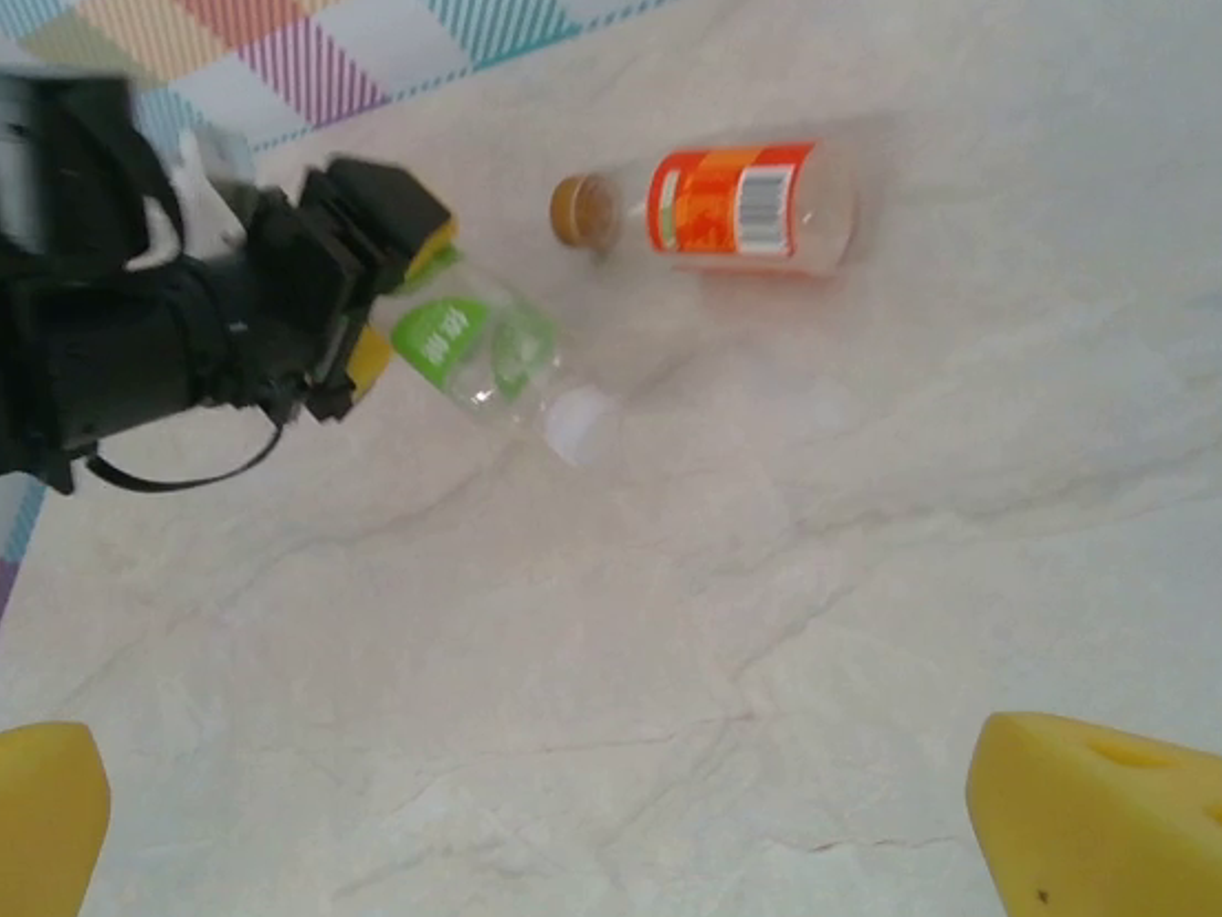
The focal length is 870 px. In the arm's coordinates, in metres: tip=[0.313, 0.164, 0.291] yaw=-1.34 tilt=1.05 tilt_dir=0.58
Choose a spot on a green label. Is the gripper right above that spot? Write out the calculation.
Green label: at (434, 334)
Spot straight below the gripper: (939, 853)
Offset right in the picture ≈ -0.148 m
Offset up in the picture ≈ 0.209 m
Picture right, in the arm's axes = (cos(yaw), sin(yaw)) = (cos(-1.34), sin(-1.34)) = (0.229, -0.973)
Picture up, in the arm's axes = (-sin(yaw), cos(yaw)) = (0.973, 0.229)
Move = offset right · picture right + offset up · picture up = -0.148 · (0.229, -0.973) + 0.209 · (0.973, 0.229) = (0.169, 0.192) m
Target = tip + move = (0.313, 0.164) + (0.169, 0.192) = (0.482, 0.356) m
Distance to move = √(0.169² + 0.192²) = 0.256 m
Lined up (within 0.02 m)? 0.256 ≥ 0.02, so no
